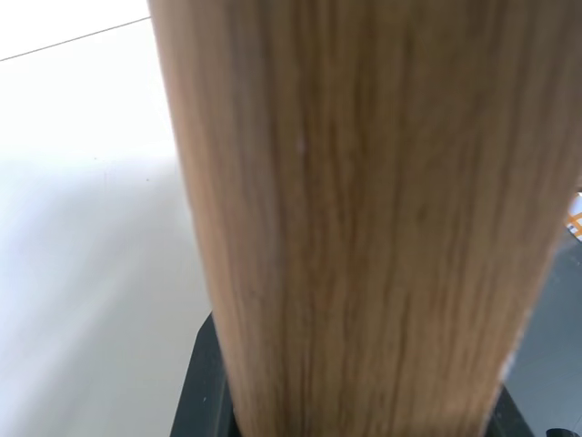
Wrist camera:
nearest to cam (the surface at (317, 127)|the surface at (101, 36)): the surface at (317, 127)
foreground pick, the surface at (577, 176) vs the surface at (16, 235): the surface at (577, 176)
deeper object, the surface at (248, 32) vs the surface at (65, 344): the surface at (65, 344)
the surface at (91, 163) observed depth: 19.5cm
the surface at (577, 176) → the surface at (317, 127) length: 3.5cm
3D distance between the surface at (248, 32) and the surface at (91, 163): 18.7cm
